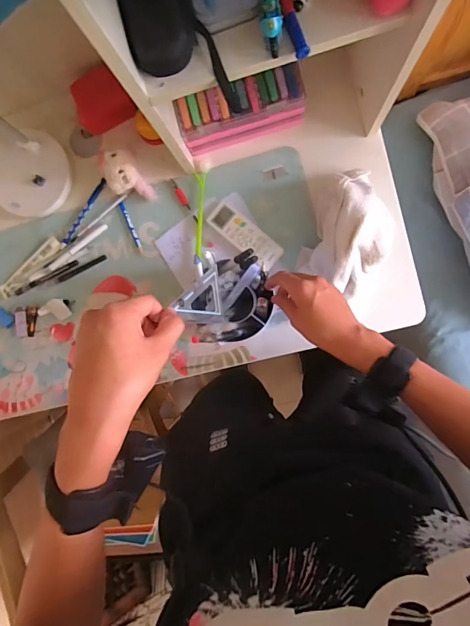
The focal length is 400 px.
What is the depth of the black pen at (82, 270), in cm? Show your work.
Edges: (57, 280), (106, 256)
True size parallel to the image plane: about 9.4 cm
Apparent size = sqrt((106 - 57)^2 + (280 - 256)^2) = 55 px
Depth = focal length * true size / apparent size = 400 * 9.4 / 55 = 68.4 cm
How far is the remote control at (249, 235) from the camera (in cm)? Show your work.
Edges: (214, 208), (275, 264)
True size parallel to the image plane: about 13.2 cm
Apparent size = sqrt((275 - 214)^2 + (264 - 208)^2) = 83 px
Depth = focal length * true size / apparent size = 400 * 13.2 / 83 = 63.6 cm
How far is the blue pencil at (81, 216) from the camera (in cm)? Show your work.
Edges: (105, 180), (64, 245)
True size parallel to the image plane: about 13.2 cm
Apparent size = sqrt((105 - 64)^2 + (245 - 180)^2) = 77 px
Depth = focal length * true size / apparent size = 400 * 13.2 / 77 = 68.6 cm
